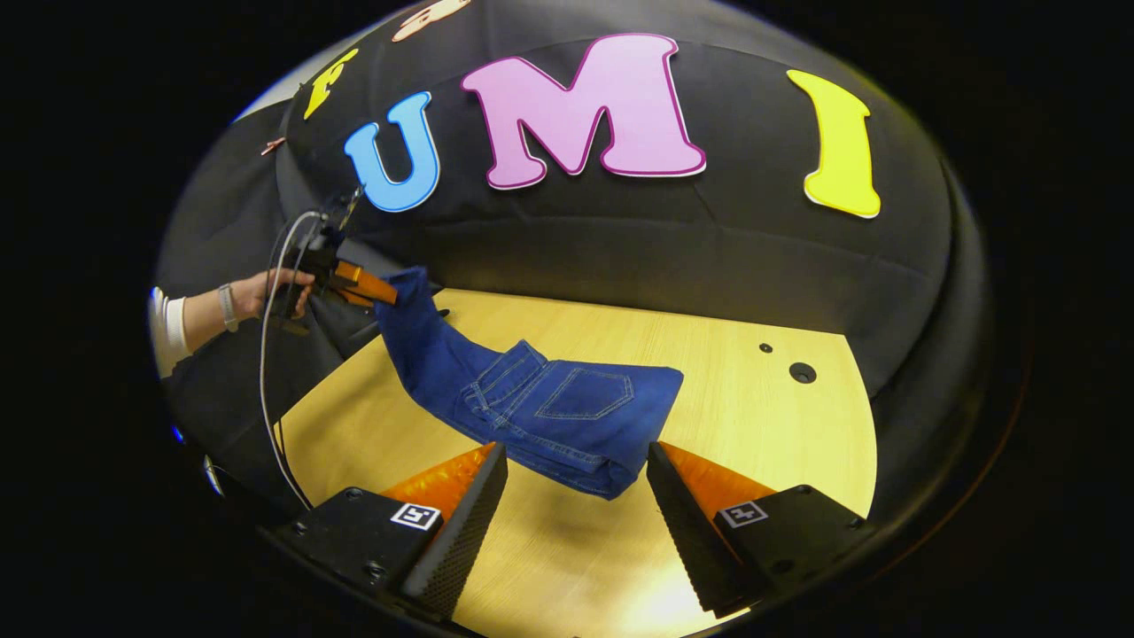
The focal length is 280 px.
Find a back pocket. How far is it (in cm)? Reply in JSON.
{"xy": [592, 392], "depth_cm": 40.5}
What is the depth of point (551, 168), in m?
0.41
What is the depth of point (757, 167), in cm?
26.6
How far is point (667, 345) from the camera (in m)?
0.49
